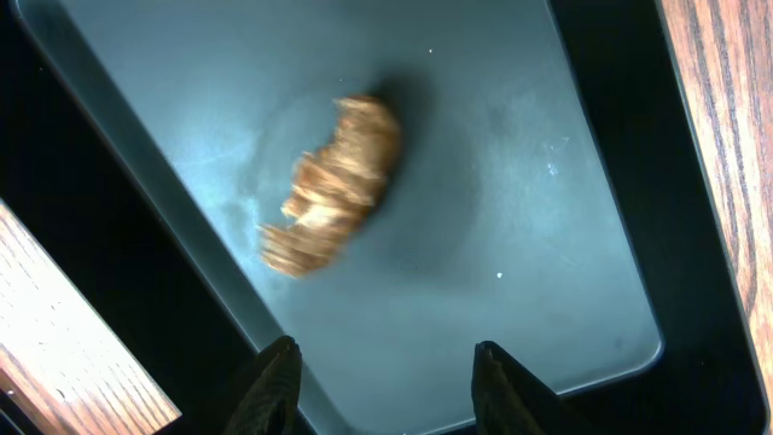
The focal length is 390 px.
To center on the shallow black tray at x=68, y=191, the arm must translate left.
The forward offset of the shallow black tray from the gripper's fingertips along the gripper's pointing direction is 6.0 centimeters.
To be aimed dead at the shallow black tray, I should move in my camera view up.
